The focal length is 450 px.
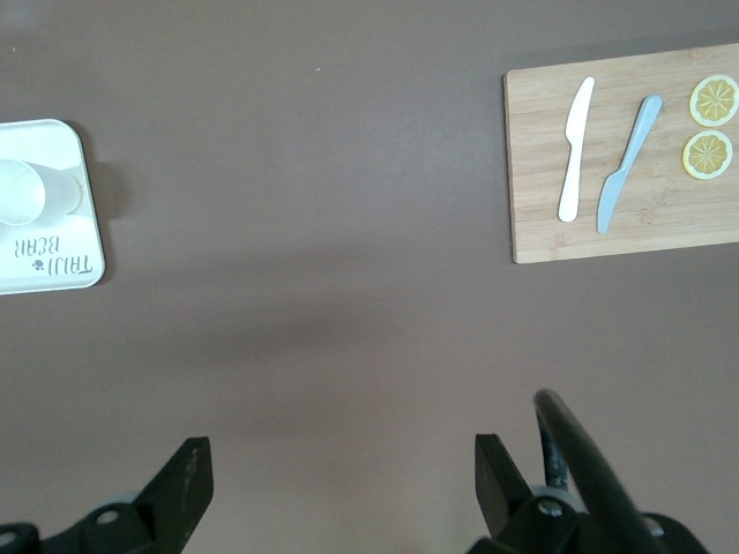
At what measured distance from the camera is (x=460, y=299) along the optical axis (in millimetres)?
605

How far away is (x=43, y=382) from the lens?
2.108 feet

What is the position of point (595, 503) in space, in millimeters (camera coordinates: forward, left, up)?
(90, -46, -46)

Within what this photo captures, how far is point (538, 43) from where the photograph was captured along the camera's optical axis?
544 millimetres

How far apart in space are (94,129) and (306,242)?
0.31 m

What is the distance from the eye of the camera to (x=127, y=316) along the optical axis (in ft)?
2.04

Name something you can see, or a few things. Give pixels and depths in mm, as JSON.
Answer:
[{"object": "tray", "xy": [58, 271], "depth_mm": 610}]

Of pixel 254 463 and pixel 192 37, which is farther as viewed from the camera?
pixel 254 463

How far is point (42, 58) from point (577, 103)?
674 mm

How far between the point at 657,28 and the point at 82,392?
0.91 m

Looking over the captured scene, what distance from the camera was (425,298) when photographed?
0.61 m

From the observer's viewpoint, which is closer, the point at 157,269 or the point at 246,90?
the point at 246,90

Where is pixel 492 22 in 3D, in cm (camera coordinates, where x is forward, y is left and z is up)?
(54.2, -14.7, 31.4)

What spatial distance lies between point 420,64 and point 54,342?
2.068 feet

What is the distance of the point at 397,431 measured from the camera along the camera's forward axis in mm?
641

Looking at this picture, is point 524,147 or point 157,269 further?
point 157,269

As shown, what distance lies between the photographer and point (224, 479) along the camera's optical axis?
0.66 m

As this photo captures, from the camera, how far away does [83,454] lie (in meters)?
0.66
